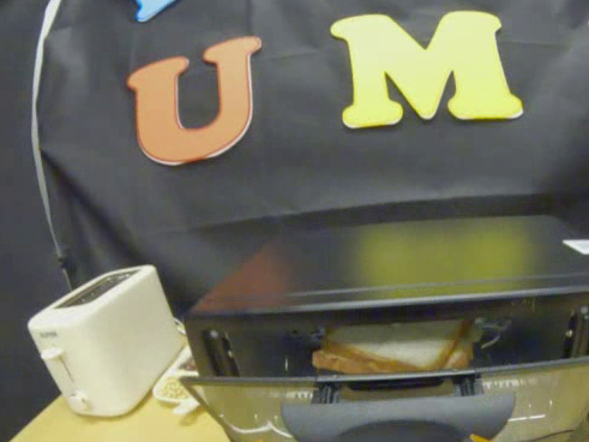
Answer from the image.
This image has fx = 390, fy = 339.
What's the distance from my viewpoint to the spot at pixel 503,35?
(A) 25.7 inches (B) 15.8 inches (C) 9.7 inches (D) 41.9 inches
A
Does the spot at pixel 244,320 appear closer to the camera than the spot at pixel 360,118 in this picture?
(A) Yes (B) No
A
So how far away from us is the spot at pixel 160,126 in this picture?
(A) 32.2 inches (B) 68.9 inches (C) 15.1 inches
A
How far back from the lens is the spot at pixel 197,100?
(A) 63.9 inches (B) 31.6 inches
B
What's the distance to the spot at pixel 268,107 from the camera position?
(A) 47.7 inches (B) 18.8 inches (C) 30.0 inches (D) 75.9 inches
C
Calculate the distance from the spot at pixel 476,48 to the spot at pixel 244,320.
(A) 62.5 inches (B) 29.6 inches
B
Checking: how far is the spot at pixel 476,48 from my camera right now?
(A) 26.3 inches (B) 47.0 inches (C) 14.7 inches (D) 84.1 inches
A
